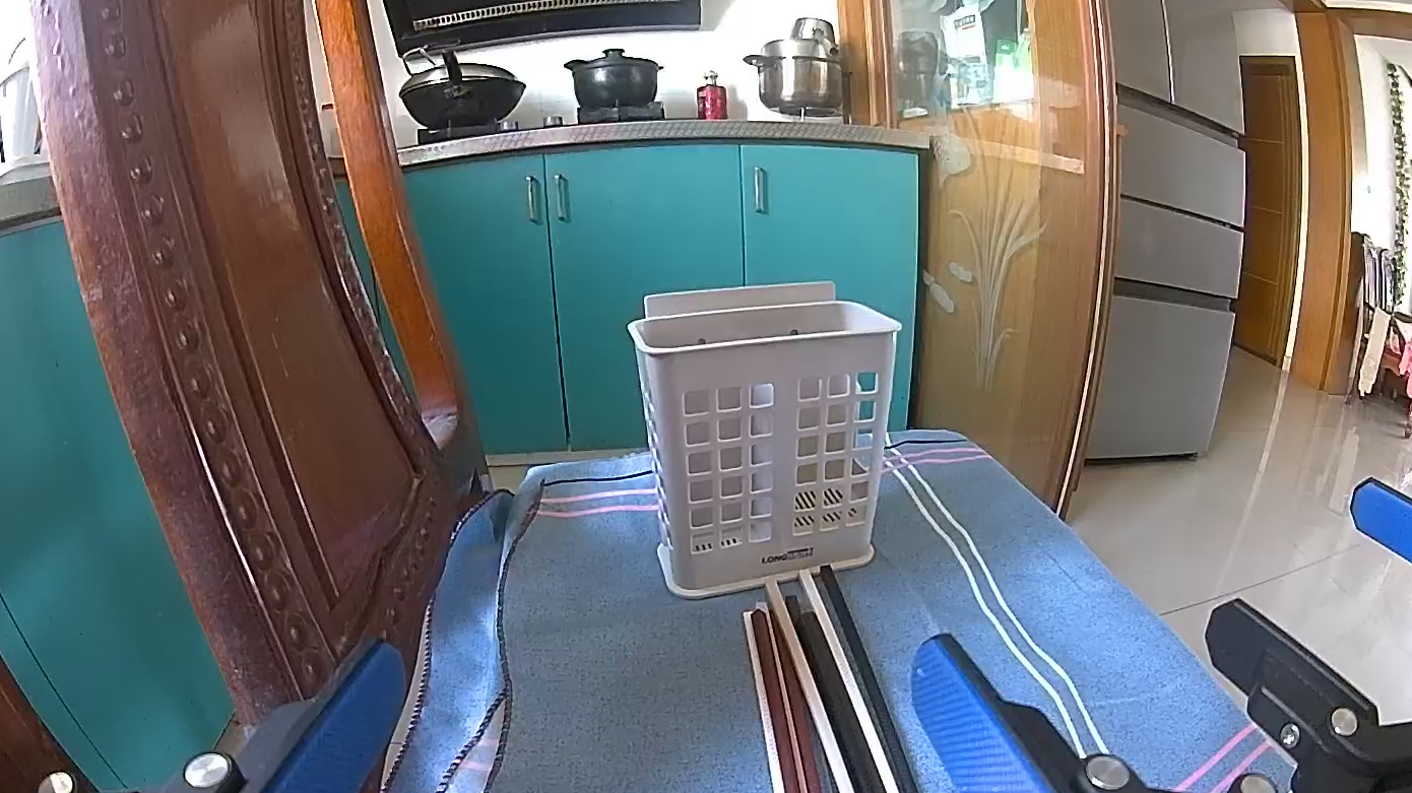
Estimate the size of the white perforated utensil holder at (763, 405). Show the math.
True size ≈ 16.2 cm
Edge pixels: (762, 304), (795, 568)
Apparent size = √((795 − 762)² + (568 − 304)²) = 266 px
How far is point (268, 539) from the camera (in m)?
0.170
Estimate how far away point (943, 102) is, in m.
1.108
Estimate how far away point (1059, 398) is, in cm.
85.8
